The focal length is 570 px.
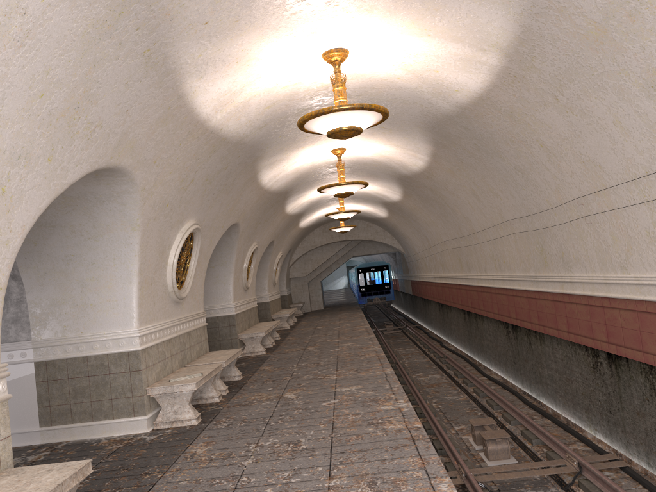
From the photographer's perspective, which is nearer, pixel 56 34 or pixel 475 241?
pixel 56 34

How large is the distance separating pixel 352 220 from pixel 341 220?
970 centimetres

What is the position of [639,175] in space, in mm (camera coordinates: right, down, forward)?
(2928, -666, 5348)

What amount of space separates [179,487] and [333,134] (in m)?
3.73

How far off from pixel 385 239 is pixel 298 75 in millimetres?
18984

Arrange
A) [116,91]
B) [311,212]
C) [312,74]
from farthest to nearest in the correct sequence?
[311,212] > [312,74] > [116,91]

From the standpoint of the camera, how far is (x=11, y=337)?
22.5 ft

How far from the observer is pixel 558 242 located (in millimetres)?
7831

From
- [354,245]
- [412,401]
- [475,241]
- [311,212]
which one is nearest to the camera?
[412,401]

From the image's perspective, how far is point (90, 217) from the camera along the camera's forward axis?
6.36 metres

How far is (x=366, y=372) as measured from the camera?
902 cm

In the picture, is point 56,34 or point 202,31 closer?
point 56,34

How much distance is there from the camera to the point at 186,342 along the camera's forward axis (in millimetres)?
8767

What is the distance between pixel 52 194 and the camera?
4.50 metres

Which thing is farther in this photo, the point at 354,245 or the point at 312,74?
the point at 354,245

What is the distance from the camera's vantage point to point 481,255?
40.2 feet

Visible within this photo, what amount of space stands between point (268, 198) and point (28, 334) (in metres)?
6.41

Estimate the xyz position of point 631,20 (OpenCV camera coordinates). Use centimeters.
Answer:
(218, -162, 408)

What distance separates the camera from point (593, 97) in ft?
17.0

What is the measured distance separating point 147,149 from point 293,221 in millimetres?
12776

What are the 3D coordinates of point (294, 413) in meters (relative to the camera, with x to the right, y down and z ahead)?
(-0.40, 2.01, 6.82)

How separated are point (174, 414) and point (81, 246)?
2.29 metres

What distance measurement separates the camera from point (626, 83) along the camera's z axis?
15.4 feet
